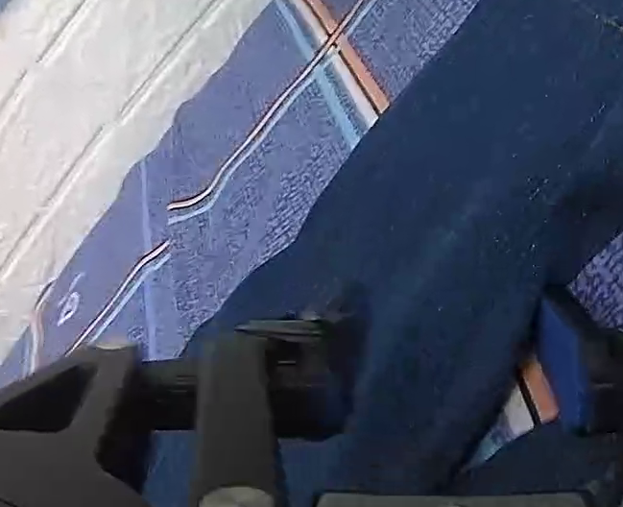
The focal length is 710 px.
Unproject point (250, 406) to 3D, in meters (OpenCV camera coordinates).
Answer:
(-0.007, 0.018, 0.081)

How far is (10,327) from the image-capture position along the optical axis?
1.895 feet

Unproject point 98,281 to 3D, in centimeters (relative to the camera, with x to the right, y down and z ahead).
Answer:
(-13.8, 2.1, 44.6)

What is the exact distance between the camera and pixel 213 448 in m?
0.07

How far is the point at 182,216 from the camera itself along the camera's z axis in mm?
371

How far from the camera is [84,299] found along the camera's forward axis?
451mm

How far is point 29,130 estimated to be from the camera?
19.68 inches

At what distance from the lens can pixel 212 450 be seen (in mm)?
73

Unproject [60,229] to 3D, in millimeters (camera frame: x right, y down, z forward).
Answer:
(-205, -13, 556)

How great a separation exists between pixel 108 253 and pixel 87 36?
149 millimetres

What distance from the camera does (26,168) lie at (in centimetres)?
52.0

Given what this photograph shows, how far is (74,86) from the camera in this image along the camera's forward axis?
0.48 m

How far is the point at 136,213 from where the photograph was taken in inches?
17.39

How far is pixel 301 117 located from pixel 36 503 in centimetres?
26.6
